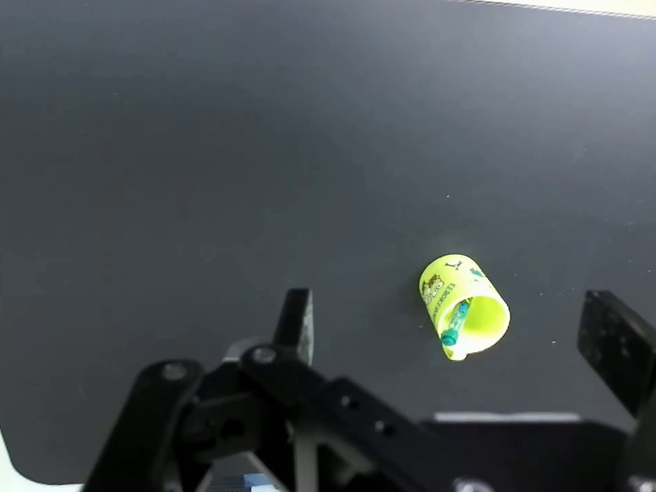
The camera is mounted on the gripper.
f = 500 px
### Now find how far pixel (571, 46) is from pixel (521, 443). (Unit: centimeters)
56.0 cm

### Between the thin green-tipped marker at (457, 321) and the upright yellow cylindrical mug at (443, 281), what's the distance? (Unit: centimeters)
5.0 cm

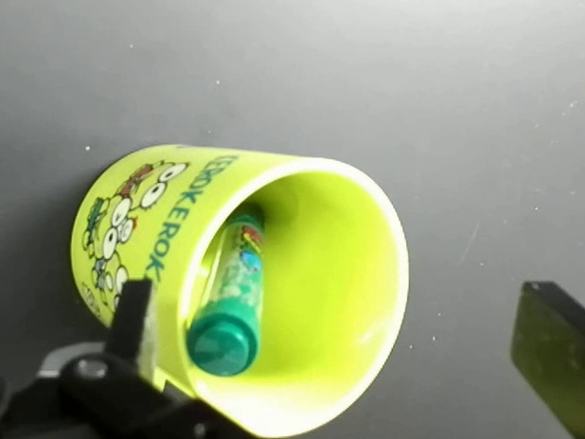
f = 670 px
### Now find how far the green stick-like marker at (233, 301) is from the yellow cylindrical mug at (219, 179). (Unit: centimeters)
3.6 cm

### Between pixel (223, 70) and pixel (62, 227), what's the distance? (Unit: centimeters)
9.4 cm

